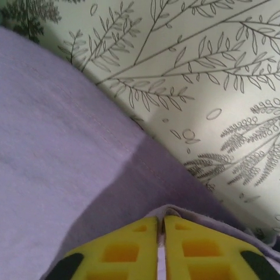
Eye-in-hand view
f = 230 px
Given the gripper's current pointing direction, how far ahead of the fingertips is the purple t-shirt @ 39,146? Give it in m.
roughly 0.052 metres
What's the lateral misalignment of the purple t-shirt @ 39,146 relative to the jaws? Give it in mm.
left by 72 millimetres
